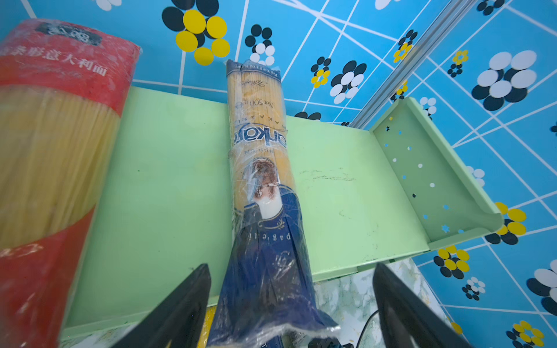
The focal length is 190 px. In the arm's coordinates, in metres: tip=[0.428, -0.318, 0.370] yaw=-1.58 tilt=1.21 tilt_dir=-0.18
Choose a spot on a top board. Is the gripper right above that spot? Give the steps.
Top board: pixel (175, 187)
Spot straight below the gripper: (262, 288)
Offset right in the picture ≈ -0.075 m
Offset up in the picture ≈ 0.071 m
Picture right, in the arm's axes = (cos(yaw), sin(yaw)) = (cos(-1.58), sin(-1.58)) = (-0.009, -1.000)
Picture up, in the arm's axes = (-sin(yaw), cos(yaw)) = (1.000, -0.009)
Move = offset right × picture right + offset up × picture up = -0.075 × (-0.009, -1.000) + 0.071 × (1.000, -0.009) = (0.072, 0.074) m
Target = tip + move = (0.428, -0.318) + (0.072, 0.074) = (0.500, -0.244) m
Length of the move = √(0.072² + 0.074²) = 0.103 m
Lined up (within 0.02 m)? 0.103 ≥ 0.02, so no
